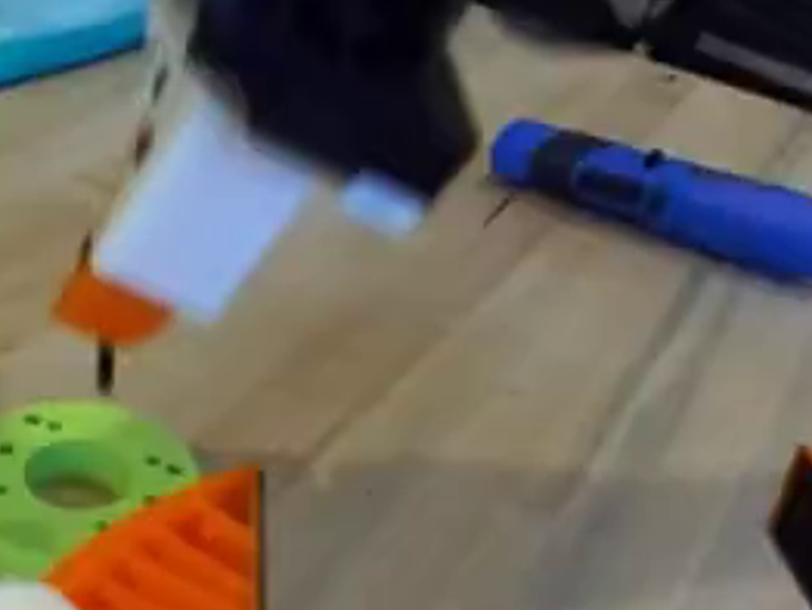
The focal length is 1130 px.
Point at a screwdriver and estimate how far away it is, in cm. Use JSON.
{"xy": [726, 215], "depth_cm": 60.8}
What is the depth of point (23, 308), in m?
0.507
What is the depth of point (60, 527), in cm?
37.3
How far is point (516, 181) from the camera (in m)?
0.667
